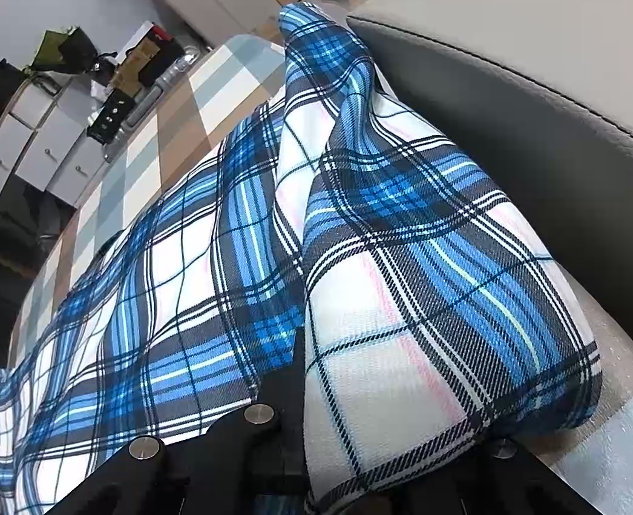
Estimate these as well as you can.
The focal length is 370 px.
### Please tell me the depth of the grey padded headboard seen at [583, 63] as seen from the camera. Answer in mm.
73 mm.

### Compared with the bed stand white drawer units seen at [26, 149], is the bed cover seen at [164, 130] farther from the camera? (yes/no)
No.

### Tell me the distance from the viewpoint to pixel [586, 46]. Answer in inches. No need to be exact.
3 in.

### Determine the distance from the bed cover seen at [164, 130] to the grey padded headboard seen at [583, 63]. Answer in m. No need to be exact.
0.40 m.

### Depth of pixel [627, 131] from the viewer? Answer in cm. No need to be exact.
6 cm.

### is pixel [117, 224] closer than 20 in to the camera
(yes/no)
Yes.

